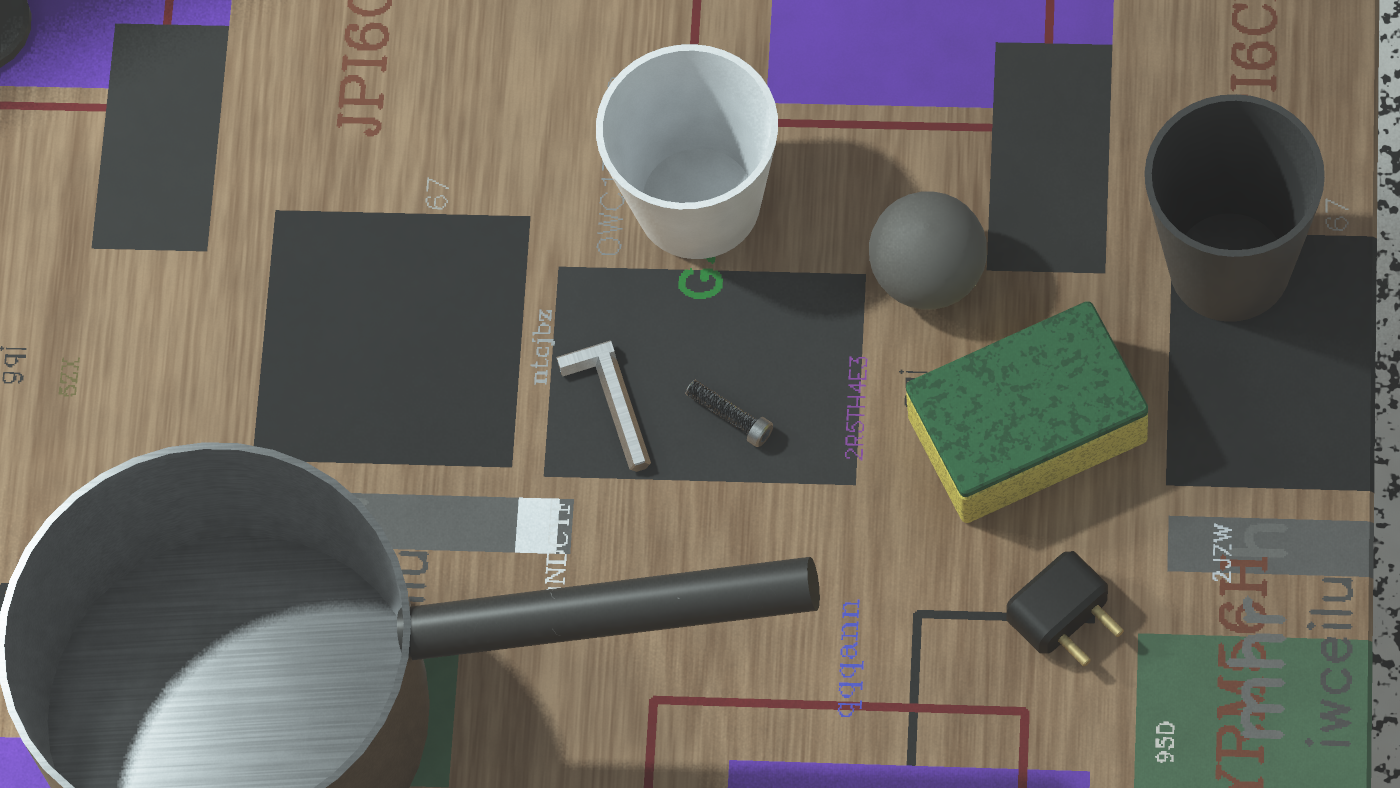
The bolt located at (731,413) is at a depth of two hundred forty-six centimetres.
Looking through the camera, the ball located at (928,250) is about two hundred forty-four centimetres away.
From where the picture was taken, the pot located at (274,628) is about two hundred forty-four centimetres away.
